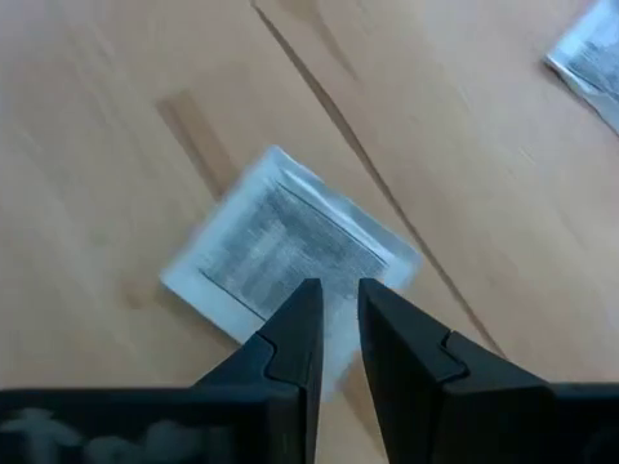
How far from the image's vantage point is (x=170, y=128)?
12.6 cm

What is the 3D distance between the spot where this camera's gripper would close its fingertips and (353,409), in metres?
0.03

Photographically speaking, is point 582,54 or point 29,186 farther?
point 582,54

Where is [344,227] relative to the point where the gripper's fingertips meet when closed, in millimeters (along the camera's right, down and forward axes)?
(0, -20, 16)

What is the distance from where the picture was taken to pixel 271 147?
0.13 metres

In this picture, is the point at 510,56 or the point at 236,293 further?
the point at 510,56

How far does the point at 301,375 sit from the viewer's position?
62mm

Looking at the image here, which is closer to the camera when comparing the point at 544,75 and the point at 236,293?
the point at 236,293

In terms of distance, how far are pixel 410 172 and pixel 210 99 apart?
0.07 metres

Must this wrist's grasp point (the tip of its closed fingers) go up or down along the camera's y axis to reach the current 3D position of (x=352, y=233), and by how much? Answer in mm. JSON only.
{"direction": "up", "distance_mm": 18}

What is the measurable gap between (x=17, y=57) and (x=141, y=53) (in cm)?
3.6

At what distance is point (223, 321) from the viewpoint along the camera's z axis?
118mm

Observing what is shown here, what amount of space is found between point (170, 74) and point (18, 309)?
8.0 cm

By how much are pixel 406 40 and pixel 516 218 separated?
0.07m

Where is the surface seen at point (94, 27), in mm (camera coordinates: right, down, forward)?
(-66, -63, 129)

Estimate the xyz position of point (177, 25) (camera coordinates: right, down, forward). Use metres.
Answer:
(-0.041, -0.065, 0.132)

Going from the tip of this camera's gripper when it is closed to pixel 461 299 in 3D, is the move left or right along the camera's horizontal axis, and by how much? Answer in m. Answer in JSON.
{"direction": "right", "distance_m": 0.034}

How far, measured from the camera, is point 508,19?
142mm

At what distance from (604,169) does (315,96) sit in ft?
0.32

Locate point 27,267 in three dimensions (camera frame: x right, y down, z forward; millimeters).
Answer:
(-78, 10, 116)

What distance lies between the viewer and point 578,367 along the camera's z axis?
0.12 metres

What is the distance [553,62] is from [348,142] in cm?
7.5

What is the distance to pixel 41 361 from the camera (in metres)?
0.11

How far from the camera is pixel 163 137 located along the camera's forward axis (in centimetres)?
12.6

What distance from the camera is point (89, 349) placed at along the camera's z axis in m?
0.11
